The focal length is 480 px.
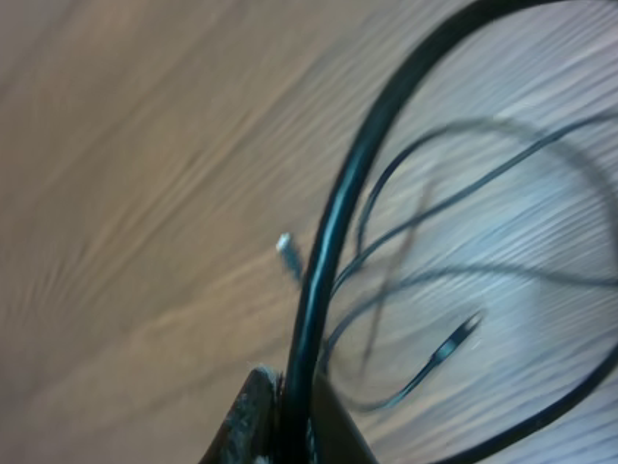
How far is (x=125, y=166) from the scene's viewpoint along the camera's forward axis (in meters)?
0.505

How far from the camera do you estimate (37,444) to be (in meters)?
0.584

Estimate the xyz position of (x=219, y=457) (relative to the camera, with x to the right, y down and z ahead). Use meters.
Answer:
(-0.012, 0.030, 0.063)

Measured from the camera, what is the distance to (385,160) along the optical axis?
373mm

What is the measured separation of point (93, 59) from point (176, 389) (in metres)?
0.372

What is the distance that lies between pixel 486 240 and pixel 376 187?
9.1cm

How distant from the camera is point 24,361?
1.944 feet

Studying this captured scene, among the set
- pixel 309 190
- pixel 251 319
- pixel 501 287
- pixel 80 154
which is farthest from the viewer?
pixel 80 154

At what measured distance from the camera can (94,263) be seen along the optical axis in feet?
1.736

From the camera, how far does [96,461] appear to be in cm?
53.4

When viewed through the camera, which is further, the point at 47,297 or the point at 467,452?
the point at 47,297

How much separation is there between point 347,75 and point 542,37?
14.3 centimetres

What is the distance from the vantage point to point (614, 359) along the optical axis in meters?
0.307

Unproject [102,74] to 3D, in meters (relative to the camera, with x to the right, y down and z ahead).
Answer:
(-0.230, -0.175, 0.520)

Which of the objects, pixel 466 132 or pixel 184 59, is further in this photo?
pixel 184 59

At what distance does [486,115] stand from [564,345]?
16.6 cm

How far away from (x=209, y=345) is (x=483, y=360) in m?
0.248

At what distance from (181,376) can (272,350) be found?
0.114 metres

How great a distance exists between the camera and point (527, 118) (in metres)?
0.327

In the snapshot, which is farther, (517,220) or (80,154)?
(80,154)

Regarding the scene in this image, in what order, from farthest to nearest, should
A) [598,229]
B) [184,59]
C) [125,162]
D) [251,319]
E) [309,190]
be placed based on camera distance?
[125,162]
[184,59]
[251,319]
[309,190]
[598,229]

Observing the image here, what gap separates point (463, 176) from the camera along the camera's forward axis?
34.7 cm

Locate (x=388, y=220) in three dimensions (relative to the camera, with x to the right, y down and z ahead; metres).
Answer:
(0.062, -0.009, 0.373)
